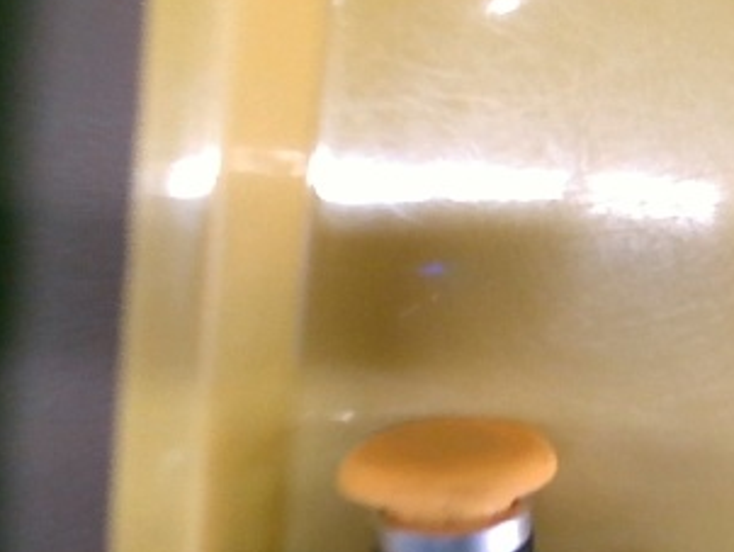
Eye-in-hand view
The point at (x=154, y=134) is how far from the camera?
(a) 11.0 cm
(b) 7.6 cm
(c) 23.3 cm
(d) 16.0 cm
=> (d) 16.0 cm
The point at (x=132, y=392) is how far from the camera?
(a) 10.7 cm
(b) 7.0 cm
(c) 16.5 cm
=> (c) 16.5 cm
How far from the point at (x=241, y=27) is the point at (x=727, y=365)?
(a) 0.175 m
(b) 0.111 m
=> (b) 0.111 m
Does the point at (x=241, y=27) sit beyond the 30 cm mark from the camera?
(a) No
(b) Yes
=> (a) No
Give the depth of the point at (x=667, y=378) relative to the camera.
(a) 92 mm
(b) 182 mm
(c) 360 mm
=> (b) 182 mm
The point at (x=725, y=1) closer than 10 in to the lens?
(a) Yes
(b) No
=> (a) Yes
